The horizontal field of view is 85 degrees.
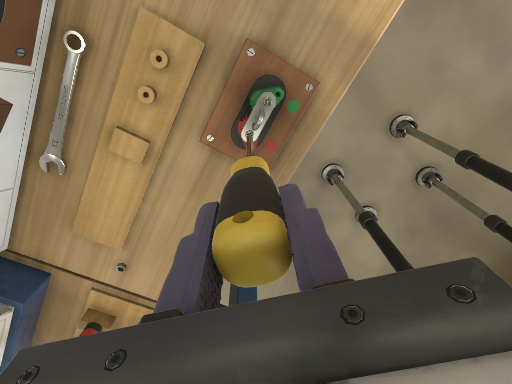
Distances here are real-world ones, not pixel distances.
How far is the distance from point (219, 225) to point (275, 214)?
0.077 ft

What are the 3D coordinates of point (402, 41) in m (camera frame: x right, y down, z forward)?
(0.538, -0.553, 1.027)

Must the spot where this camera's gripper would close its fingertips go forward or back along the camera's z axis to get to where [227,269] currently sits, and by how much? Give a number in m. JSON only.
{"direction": "back", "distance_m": 0.043}

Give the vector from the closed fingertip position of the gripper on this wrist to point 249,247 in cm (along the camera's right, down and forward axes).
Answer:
(0.0, 1.1, -4.9)

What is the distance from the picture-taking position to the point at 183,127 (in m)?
0.332

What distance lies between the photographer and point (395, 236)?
1408 millimetres

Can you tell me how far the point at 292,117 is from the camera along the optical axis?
1.024 ft

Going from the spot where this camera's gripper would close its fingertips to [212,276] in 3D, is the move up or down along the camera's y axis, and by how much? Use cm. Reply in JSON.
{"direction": "down", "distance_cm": 2.4}

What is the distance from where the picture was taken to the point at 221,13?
283mm

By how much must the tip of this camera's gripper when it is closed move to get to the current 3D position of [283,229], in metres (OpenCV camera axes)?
(0.013, 0.005, -0.042)

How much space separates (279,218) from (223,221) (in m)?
0.023

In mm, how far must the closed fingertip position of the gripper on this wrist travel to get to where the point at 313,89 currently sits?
200

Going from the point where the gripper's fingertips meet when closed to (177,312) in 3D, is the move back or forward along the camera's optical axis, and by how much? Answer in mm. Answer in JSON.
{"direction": "back", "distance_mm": 72}

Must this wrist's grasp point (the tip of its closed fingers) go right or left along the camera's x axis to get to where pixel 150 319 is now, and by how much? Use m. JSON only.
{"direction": "left", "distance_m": 0.028}

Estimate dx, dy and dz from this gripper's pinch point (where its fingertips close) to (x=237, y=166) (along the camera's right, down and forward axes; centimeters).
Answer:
(-1.0, -2.6, 2.8)

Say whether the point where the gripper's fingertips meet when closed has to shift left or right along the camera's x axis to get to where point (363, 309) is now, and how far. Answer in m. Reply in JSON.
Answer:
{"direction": "right", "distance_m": 0.023}

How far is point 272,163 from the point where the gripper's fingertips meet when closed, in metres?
0.190

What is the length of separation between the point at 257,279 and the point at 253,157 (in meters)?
0.095

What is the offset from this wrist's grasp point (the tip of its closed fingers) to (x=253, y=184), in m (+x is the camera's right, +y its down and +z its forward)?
(0.001, -0.013, -0.013)

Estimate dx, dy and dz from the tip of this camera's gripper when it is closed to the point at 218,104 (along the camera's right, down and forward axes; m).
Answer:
(-0.039, -0.105, 0.152)
